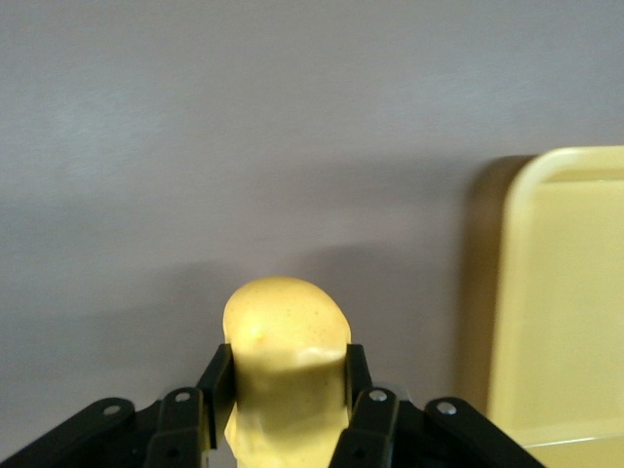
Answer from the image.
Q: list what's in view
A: A yellow potato-like object, two black gripper fingers, a pale yellow tray or plate, and a grey surface.
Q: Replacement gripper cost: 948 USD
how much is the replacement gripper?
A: The replacement gripper costs 948 USD.
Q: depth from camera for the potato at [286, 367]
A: Somewhere near 5.5 inches.
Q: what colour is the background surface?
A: grey
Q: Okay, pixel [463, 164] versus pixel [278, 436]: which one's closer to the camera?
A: Pixel [278, 436] is nearer the lens.
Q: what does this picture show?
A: A black gripper holds a rounded yellow potato-like object over a grey surface, with part of a pale yellow tray or plate on the right.
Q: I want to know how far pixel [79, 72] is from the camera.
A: 8.4 inches or so.
